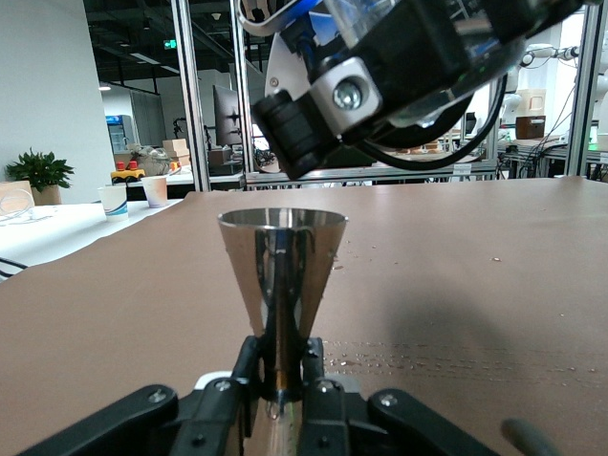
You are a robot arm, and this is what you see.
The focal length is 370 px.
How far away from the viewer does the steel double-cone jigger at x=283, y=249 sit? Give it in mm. 116
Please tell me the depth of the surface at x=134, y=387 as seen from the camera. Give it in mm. 276
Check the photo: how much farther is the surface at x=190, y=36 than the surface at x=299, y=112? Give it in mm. 931
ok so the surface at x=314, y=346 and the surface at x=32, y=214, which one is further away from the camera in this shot surface at x=32, y=214
